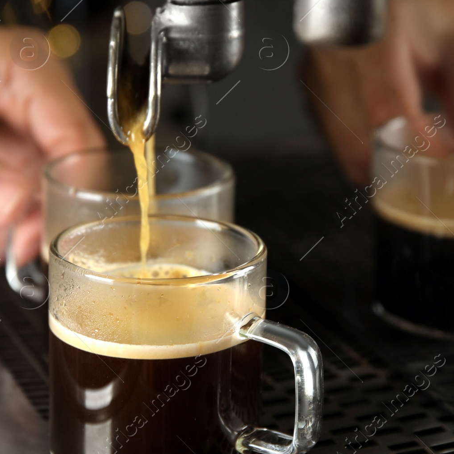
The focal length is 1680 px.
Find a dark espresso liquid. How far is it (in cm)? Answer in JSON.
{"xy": [153, 416], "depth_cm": 50.1}
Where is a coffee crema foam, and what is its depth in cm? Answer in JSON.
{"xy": [152, 314], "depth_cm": 50.0}
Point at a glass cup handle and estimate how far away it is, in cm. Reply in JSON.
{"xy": [304, 390], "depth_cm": 49.5}
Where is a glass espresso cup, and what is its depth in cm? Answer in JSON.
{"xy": [167, 357], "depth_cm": 50.0}
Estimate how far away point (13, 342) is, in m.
0.606
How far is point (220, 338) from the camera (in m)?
0.503
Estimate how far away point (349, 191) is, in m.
0.736
